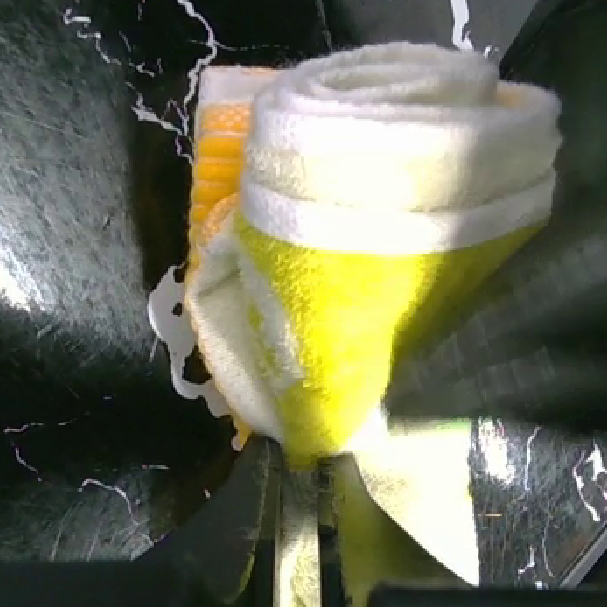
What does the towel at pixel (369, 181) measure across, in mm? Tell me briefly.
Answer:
About 54 mm.
